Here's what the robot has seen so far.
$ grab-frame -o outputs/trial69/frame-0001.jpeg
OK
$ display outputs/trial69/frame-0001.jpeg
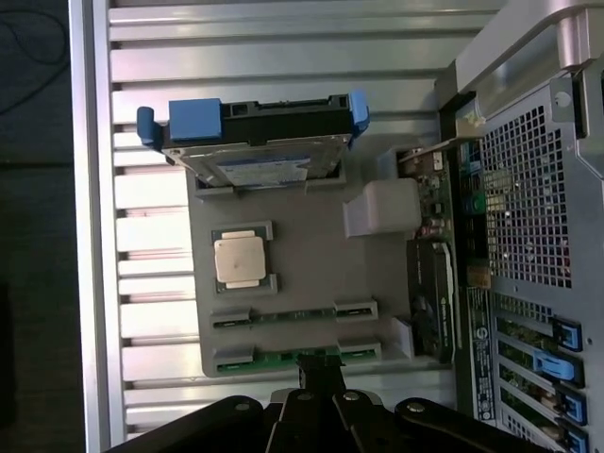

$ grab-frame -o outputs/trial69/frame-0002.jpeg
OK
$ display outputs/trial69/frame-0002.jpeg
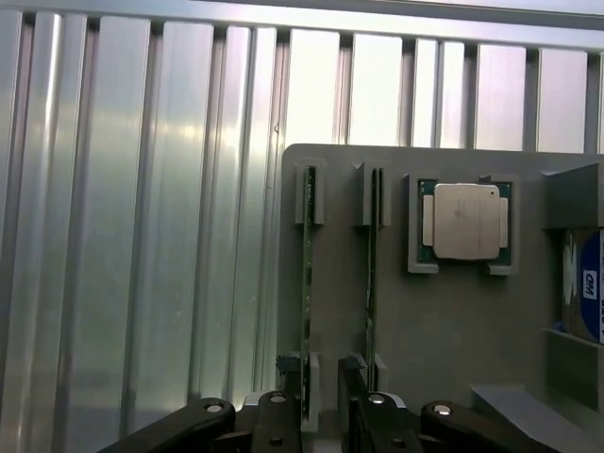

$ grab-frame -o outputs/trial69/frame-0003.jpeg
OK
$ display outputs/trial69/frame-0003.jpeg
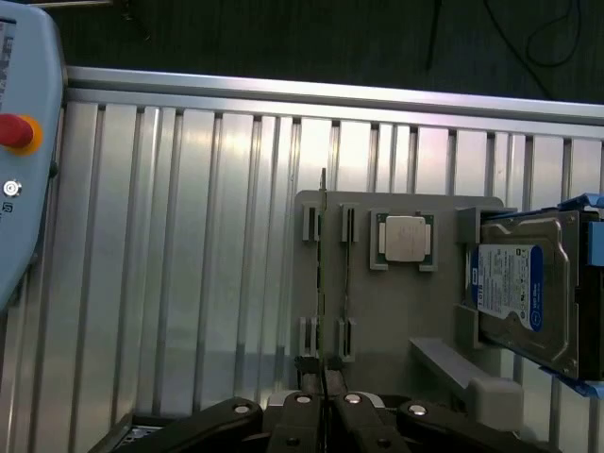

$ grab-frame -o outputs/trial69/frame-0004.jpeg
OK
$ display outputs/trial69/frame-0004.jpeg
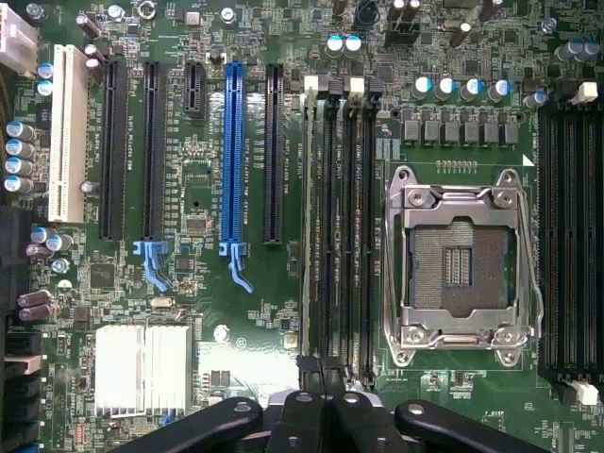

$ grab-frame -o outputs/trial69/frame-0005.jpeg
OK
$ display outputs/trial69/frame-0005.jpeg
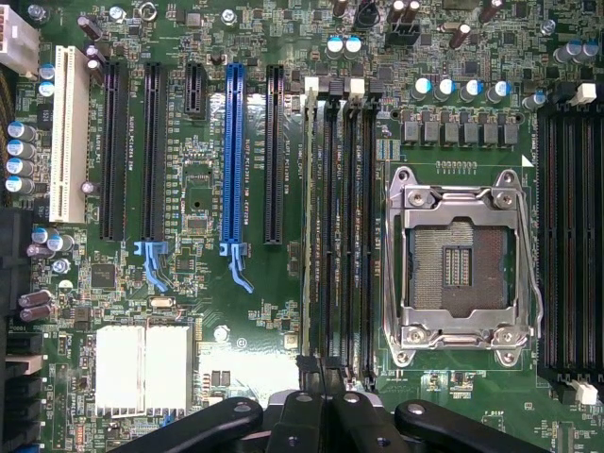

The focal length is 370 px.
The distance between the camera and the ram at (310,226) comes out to 0.189m.
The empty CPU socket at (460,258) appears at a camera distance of 0.191m.
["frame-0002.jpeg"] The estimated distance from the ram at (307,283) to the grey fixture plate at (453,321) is 0.093m.
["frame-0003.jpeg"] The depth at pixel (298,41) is 1.229m.
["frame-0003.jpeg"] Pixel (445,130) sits 0.377m from the camera.
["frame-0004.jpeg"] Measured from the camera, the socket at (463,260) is 0.191m away.
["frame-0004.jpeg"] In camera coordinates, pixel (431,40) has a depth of 0.196m.
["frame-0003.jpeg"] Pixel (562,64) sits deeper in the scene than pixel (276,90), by 0.884m.
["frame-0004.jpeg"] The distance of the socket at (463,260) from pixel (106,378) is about 0.187m.
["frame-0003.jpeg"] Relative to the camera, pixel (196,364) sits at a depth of 0.366m.
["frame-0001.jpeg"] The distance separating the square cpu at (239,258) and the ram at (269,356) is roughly 0.092m.
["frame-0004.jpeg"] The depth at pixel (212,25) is 0.194m.
